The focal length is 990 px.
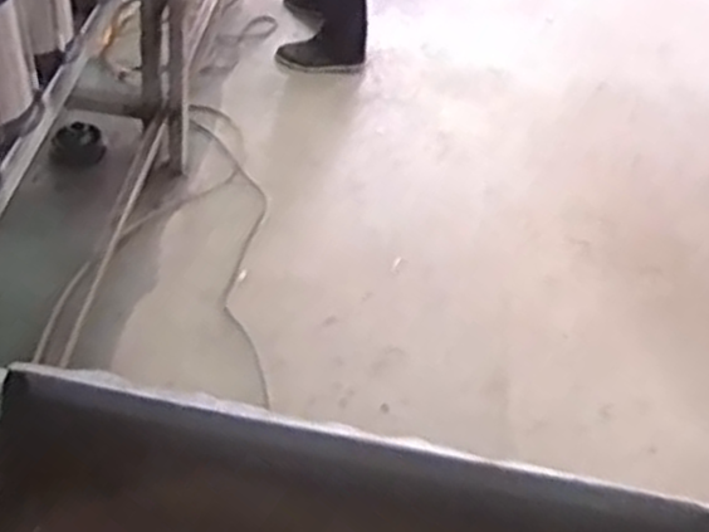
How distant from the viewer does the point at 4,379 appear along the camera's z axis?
94.0 centimetres

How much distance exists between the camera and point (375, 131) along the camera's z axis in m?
2.557

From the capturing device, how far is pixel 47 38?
1.232 m

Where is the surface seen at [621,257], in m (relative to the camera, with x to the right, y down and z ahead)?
(0.585, -0.024, 2.268)

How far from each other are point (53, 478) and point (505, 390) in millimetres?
1188

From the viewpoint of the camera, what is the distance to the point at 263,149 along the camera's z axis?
242.5 centimetres

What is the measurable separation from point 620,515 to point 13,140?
788 mm

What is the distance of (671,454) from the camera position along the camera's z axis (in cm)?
194.2

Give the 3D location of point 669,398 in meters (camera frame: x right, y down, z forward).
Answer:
(0.604, 0.252, 2.019)

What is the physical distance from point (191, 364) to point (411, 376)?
0.468 metres

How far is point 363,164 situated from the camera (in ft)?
7.997

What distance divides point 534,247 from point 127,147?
98.1 cm

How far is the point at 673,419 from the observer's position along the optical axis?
198.6 cm

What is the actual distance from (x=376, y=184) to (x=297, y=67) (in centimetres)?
46.7

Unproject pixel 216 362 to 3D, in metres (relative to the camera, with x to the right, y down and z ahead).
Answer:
(-0.261, 0.179, 1.844)

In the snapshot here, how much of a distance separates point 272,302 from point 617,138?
106.5cm

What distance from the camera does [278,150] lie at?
2.440 metres

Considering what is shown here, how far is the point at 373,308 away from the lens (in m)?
2.096
